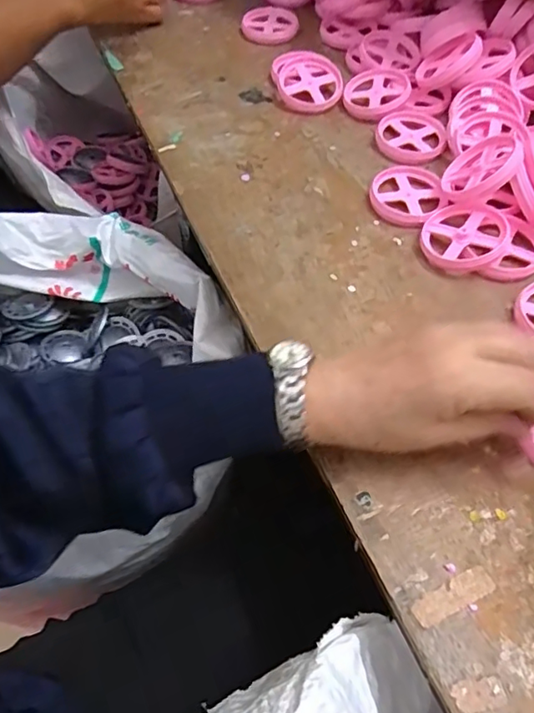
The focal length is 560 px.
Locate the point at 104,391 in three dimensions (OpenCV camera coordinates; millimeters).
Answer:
(-86, 19, 296)

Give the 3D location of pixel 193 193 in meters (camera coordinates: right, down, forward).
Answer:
(-0.064, -0.142, 0.486)

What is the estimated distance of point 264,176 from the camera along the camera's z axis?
1.635ft

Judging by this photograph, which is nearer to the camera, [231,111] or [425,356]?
[425,356]

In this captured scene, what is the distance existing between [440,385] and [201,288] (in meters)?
0.27

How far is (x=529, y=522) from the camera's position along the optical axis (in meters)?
0.32

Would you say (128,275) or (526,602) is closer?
(526,602)

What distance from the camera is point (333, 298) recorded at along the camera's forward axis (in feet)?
1.37

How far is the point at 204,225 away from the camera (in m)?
0.46

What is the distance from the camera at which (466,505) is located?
12.88 inches

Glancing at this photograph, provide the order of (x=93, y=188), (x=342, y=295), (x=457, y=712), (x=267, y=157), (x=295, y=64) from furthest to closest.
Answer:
(x=93, y=188), (x=295, y=64), (x=267, y=157), (x=342, y=295), (x=457, y=712)

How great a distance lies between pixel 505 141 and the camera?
451mm

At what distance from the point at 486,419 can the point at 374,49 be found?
476mm

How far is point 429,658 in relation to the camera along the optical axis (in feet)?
0.92

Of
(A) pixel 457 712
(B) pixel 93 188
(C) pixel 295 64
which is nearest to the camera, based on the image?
(A) pixel 457 712

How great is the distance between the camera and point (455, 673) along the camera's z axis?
0.28 meters

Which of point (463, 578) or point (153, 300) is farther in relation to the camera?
point (153, 300)

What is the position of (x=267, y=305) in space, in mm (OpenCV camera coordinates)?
(0, -38, 415)

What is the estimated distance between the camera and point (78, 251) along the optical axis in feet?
1.99

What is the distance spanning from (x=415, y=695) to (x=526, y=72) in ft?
1.76

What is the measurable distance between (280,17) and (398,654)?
0.67m

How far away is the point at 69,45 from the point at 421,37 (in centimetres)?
53.6

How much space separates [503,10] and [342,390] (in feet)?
1.51
